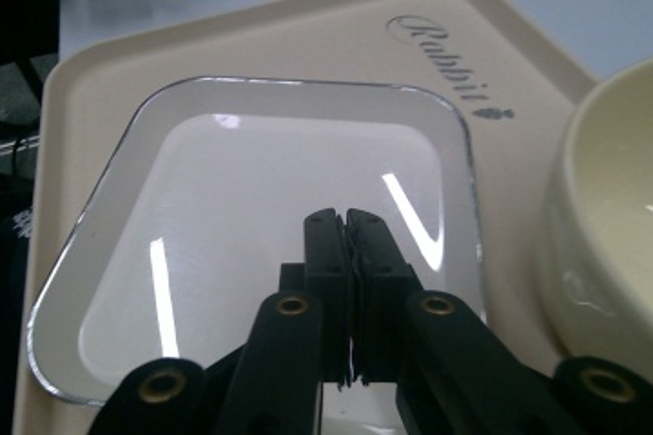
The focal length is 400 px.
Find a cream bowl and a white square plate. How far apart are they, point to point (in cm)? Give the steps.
Cream bowl: at (632, 236), depth: about 15.6 cm
White square plate: at (224, 209), depth: about 17.6 cm
Offset in the image plane: about 16.7 cm
Depth offset = 17.6 - 15.6 = 2.0 cm
Total distance = sqrt(offset in the image plane^2 + depth offset^2) = sqrt(16.7^2 + 2.0^2) = 16.8 cm
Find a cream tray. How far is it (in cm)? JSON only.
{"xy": [224, 55], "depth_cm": 23.7}
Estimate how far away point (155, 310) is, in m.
0.15
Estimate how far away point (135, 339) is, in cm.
14.6
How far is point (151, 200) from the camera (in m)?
0.18
